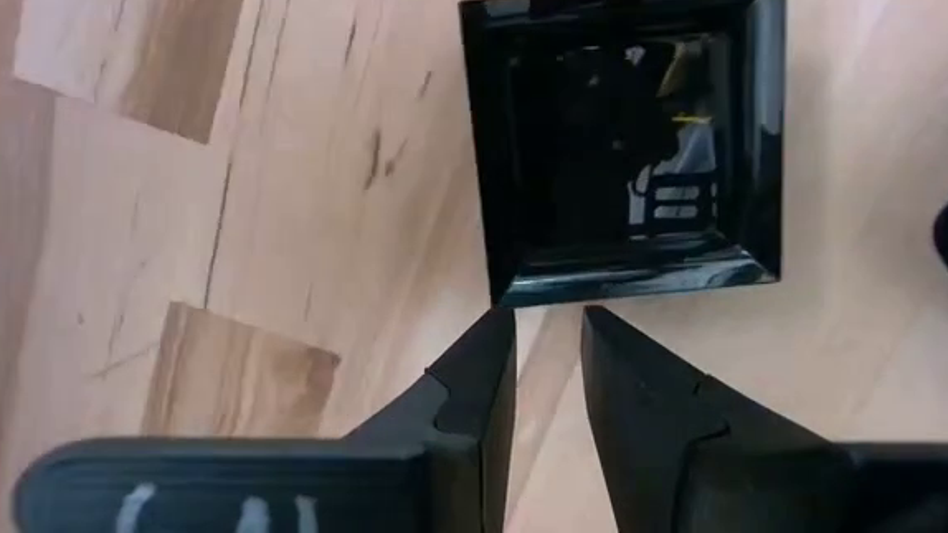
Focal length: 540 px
In its own camera frame, must the tool tip rise or drop to point straight at the glossy square-rimmed plate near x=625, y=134? Answer: up
how far left-right is the glossy square-rimmed plate relative to the hand Answer: 0.6 inches right
From the fingertips, how far forward (along the gripper axis) is the glossy square-rimmed plate? Answer: 0.7 inches
